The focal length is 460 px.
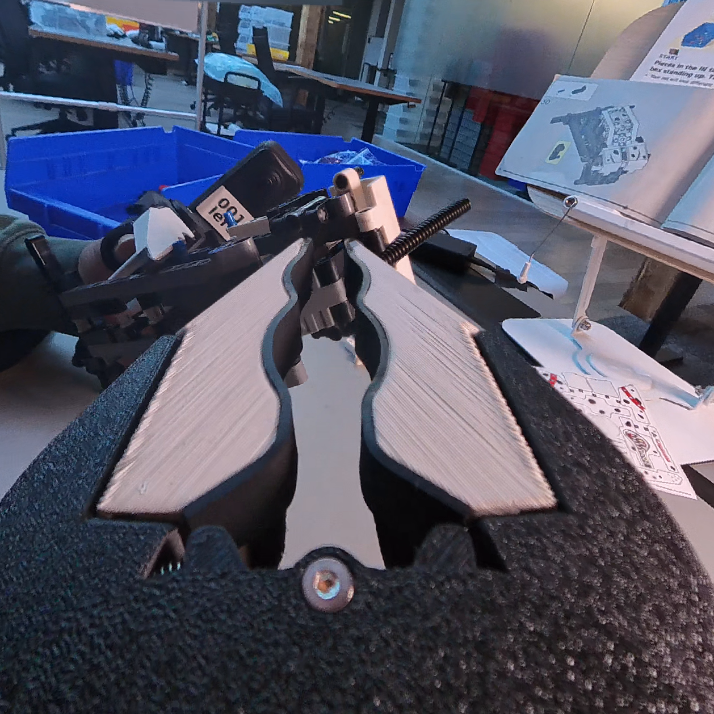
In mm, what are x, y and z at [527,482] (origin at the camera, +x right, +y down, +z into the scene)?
(25, 17, 72)

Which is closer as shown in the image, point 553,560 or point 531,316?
point 553,560

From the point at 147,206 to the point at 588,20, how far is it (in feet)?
15.924

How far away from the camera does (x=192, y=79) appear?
4.365m

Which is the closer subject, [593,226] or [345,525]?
[345,525]

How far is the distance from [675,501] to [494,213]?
151.34 inches

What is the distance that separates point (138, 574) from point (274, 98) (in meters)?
2.815

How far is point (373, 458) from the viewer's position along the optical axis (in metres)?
0.075

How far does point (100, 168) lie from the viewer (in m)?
0.566

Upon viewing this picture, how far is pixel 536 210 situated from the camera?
4.255m

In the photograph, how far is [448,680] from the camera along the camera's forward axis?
1.99 inches

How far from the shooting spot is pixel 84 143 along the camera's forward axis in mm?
532

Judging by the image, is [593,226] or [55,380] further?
[593,226]

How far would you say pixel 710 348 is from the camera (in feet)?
7.834

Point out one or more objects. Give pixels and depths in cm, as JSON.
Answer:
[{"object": "sticker sheet", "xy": [625, 425], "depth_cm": 43.6}, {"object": "open instruction booklet", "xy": [708, 159], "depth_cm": 38.8}]

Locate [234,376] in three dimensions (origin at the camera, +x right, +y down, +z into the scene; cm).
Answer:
(-2.3, 0.3, 8.5)

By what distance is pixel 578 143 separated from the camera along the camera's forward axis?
459mm

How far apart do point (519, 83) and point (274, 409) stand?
5257 millimetres
